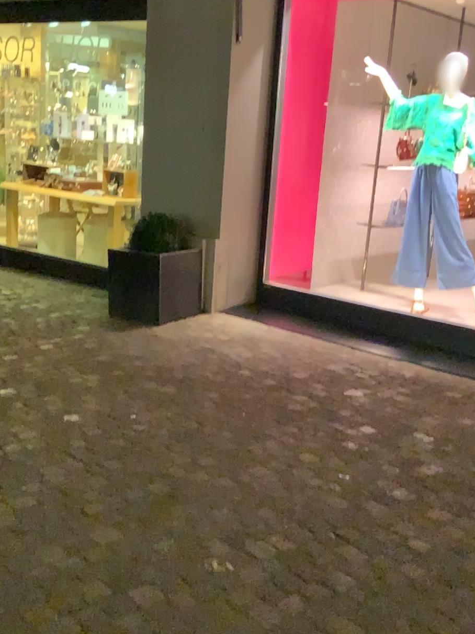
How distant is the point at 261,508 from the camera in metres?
3.15

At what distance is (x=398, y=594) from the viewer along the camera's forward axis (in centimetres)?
258

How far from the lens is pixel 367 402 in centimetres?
442

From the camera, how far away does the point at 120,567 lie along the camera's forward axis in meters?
2.68

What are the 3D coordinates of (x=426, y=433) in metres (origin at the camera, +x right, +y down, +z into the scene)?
(0.91, 0.57, 4.00)

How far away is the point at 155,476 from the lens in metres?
3.40

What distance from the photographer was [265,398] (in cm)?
438

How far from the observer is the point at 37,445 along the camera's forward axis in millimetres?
3644

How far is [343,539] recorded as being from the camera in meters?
2.93

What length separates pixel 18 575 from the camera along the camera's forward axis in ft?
8.51
